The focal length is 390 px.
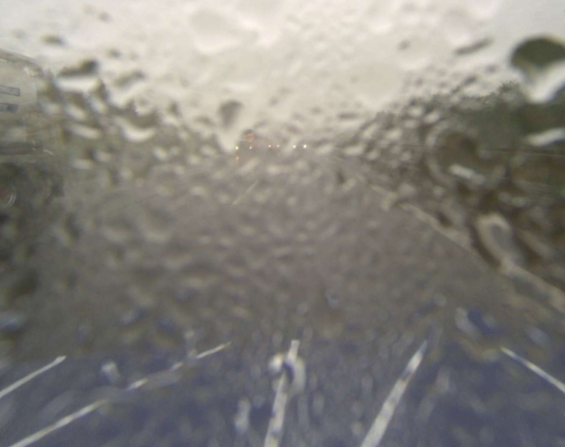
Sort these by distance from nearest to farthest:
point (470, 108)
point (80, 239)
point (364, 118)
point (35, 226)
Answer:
point (364, 118)
point (80, 239)
point (35, 226)
point (470, 108)

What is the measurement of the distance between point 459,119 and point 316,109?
242 feet

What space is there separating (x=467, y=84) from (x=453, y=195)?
73.9 metres

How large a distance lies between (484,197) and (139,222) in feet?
27.1

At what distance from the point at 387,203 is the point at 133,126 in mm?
46802

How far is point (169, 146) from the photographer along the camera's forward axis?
4583 centimetres

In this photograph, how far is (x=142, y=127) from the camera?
5143cm

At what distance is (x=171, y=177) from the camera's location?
14.5m

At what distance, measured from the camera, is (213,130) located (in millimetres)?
15724

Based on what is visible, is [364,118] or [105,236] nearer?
[364,118]

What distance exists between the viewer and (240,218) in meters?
8.62

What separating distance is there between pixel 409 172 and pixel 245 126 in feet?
131

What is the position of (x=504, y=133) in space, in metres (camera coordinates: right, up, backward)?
(30.93, 12.47, -51.67)

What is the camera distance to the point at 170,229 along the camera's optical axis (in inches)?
310

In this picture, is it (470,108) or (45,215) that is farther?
(470,108)

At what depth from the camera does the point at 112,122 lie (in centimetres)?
4087

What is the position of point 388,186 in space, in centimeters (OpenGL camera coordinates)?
(354, 126, -1284)

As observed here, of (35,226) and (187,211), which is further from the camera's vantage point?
(187,211)

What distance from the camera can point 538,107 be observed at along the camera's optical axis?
148 ft

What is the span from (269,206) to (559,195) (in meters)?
6.04

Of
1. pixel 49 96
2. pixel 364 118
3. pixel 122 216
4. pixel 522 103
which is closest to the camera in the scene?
pixel 364 118

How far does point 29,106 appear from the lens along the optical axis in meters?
9.27

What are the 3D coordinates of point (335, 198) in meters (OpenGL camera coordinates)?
(1.37, 0.69, -9.92)
